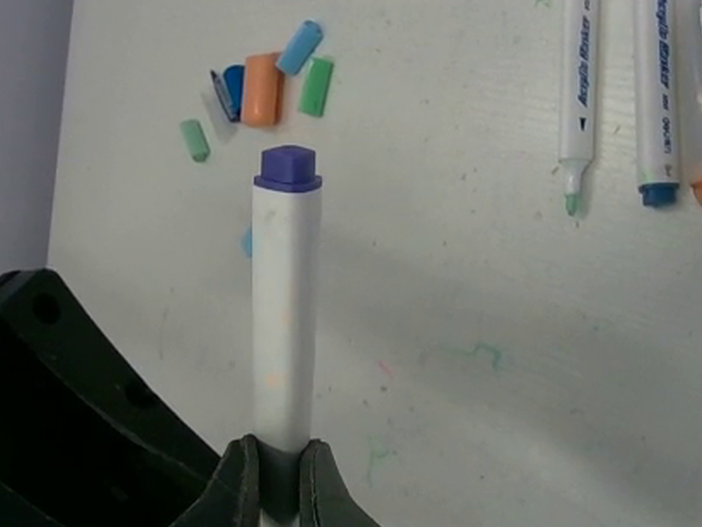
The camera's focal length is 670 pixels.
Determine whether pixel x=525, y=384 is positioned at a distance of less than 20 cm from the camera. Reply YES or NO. NO
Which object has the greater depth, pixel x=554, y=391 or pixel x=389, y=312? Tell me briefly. Out of pixel x=554, y=391 and pixel x=389, y=312, the one further from the camera is pixel x=389, y=312.
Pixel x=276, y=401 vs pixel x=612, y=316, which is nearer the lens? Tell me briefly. Between pixel x=276, y=401 and pixel x=612, y=316, the one that comes first in depth is pixel x=276, y=401.
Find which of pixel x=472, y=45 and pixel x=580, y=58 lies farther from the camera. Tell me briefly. Given pixel x=472, y=45 and pixel x=580, y=58, the farther one from the lens is pixel x=472, y=45.
